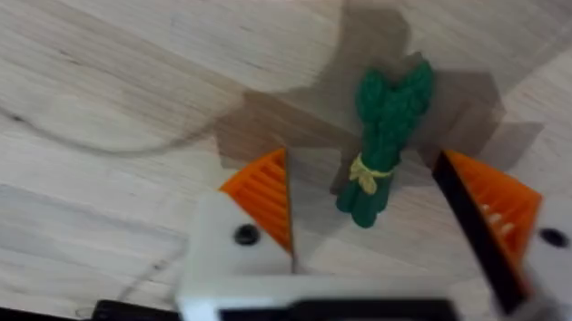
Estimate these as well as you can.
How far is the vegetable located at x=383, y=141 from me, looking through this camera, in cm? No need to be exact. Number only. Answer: 17
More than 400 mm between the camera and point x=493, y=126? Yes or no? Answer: No.
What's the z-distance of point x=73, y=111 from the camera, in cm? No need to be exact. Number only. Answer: 18
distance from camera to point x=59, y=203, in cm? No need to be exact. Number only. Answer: 22
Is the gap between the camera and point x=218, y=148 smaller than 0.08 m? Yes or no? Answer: No.
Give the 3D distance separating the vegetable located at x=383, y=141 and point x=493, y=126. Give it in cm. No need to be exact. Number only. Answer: 7
